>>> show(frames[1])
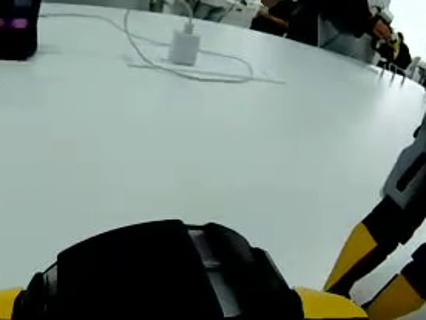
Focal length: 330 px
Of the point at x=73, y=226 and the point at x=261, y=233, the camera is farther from the point at x=261, y=233.
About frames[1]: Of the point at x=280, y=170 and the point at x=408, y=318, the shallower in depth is the point at x=408, y=318.
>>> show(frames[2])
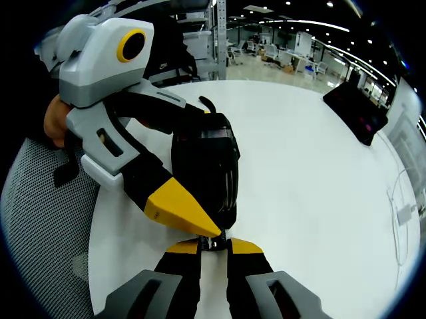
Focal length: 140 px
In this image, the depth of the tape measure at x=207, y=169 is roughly 3in.
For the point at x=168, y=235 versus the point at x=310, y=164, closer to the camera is the point at x=168, y=235.
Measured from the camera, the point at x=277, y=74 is 97in away.
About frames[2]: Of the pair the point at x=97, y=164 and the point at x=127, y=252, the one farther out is the point at x=127, y=252.
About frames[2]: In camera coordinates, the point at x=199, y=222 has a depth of 3in.
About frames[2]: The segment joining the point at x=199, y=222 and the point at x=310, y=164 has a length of 7in.
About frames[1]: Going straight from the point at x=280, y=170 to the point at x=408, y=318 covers 7in.
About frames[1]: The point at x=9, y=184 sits 8in from the camera.
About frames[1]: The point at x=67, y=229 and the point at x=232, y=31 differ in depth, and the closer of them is the point at x=67, y=229.
